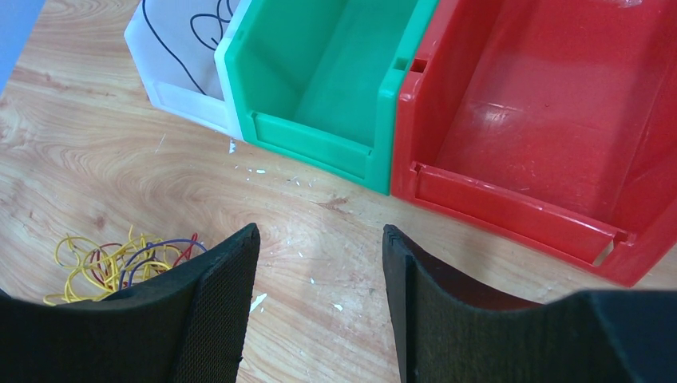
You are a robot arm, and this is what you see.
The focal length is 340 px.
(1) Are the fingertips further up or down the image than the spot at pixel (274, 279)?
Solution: up
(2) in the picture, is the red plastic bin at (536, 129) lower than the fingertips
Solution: no
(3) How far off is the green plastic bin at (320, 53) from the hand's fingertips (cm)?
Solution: 18.6
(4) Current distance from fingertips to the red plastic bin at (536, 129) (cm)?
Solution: 15.1
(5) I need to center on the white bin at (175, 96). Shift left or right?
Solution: left
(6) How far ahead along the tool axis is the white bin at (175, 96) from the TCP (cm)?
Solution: 16.3
